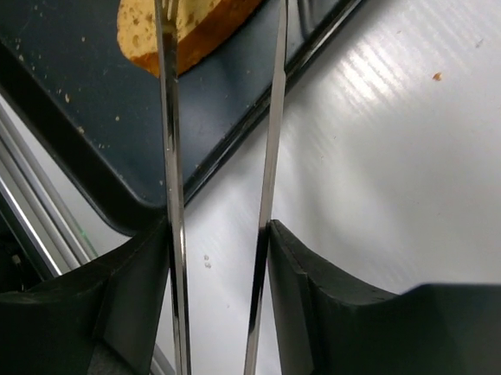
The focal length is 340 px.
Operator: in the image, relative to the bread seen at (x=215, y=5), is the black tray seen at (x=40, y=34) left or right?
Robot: left
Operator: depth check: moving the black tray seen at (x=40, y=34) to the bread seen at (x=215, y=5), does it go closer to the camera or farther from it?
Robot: closer
